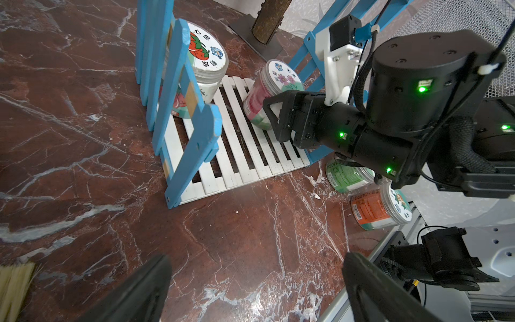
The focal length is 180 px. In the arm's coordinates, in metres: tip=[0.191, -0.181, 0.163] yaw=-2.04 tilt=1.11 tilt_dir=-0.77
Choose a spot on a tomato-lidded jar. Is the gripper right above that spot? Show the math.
Tomato-lidded jar: at (207, 50)
Spot straight below the gripper: (186, 272)
Offset right in the picture ≈ -0.044 m, after correcting for the viewing angle (in raw pixels, the point is right of the landing spot)
Offset up in the picture ≈ 0.224 m
Picture right, in the arm's axes = (cos(yaw), sin(yaw)) = (cos(-2.04), sin(-2.04)) = (-0.452, -0.892)
Picture up, in the arm's axes = (-sin(yaw), cos(yaw)) = (0.892, -0.452)
Move = offset right × picture right + offset up × picture up = -0.044 × (-0.452, -0.892) + 0.224 × (0.892, -0.452) = (0.220, -0.062) m
Goal = tip + move = (0.191, -0.181) + (0.220, -0.062) = (0.411, -0.243) m
Length of the move = √(0.220² + (-0.062)²) = 0.229 m
Lined up (within 0.02 m)? 0.229 ≥ 0.02, so no
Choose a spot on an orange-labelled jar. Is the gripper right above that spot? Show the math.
Orange-labelled jar: at (373, 209)
Spot straight below the gripper: (186, 272)
Offset right in the picture ≈ 0.359 m
Offset up in the picture ≈ 0.115 m
Picture right, in the arm's axes = (cos(yaw), sin(yaw)) = (cos(-2.04), sin(-2.04)) = (-0.452, -0.892)
Picture up, in the arm's axes = (-sin(yaw), cos(yaw)) = (0.892, -0.452)
Move = offset right × picture right + offset up × picture up = 0.359 × (-0.452, -0.892) + 0.115 × (0.892, -0.452) = (-0.060, -0.372) m
Goal = tip + move = (0.191, -0.181) + (-0.060, -0.372) = (0.131, -0.553) m
Length of the move = √((-0.060)² + (-0.372)²) = 0.377 m
Lined up (within 0.02 m)? 0.377 ≥ 0.02, so no
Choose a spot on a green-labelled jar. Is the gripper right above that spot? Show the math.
Green-labelled jar: at (346, 179)
Spot straight below the gripper: (186, 272)
Offset right in the picture ≈ 0.299 m
Offset up in the picture ≈ 0.171 m
Picture right, in the arm's axes = (cos(yaw), sin(yaw)) = (cos(-2.04), sin(-2.04)) = (-0.452, -0.892)
Picture up, in the arm's axes = (-sin(yaw), cos(yaw)) = (0.892, -0.452)
Move = offset right × picture right + offset up × picture up = 0.299 × (-0.452, -0.892) + 0.171 × (0.892, -0.452) = (0.017, -0.344) m
Goal = tip + move = (0.191, -0.181) + (0.017, -0.344) = (0.208, -0.525) m
Length of the move = √(0.017² + (-0.344)²) = 0.344 m
Lined up (within 0.02 m)? 0.344 ≥ 0.02, so no
